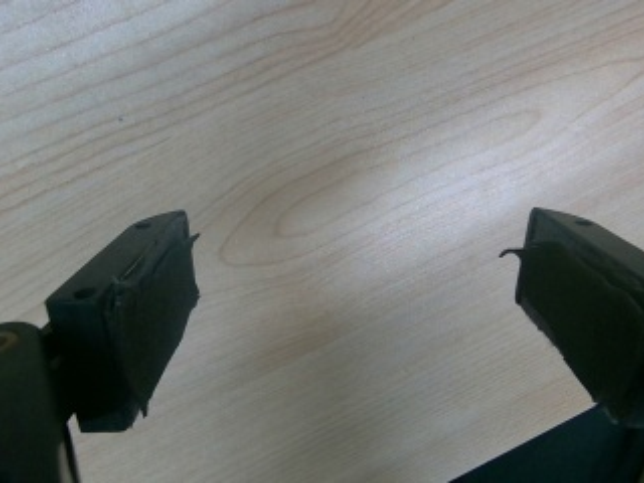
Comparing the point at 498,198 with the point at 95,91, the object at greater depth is the point at 498,198.
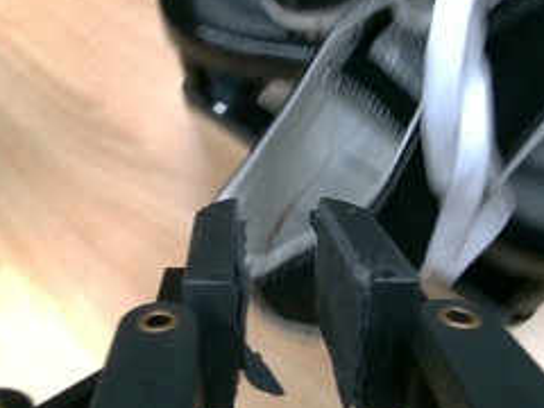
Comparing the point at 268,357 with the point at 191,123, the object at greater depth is the point at 191,123.
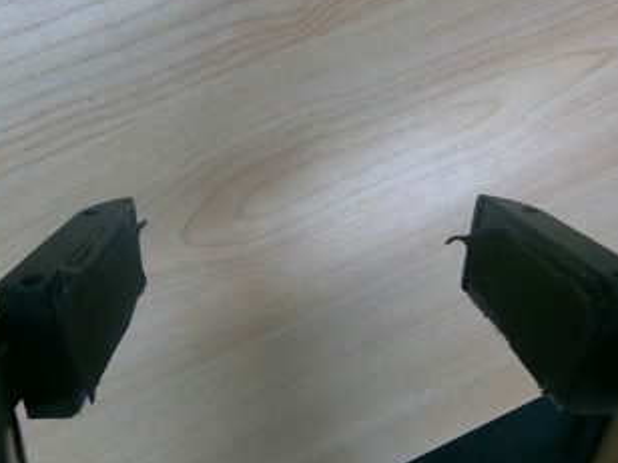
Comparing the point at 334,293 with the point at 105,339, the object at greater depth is the point at 334,293.
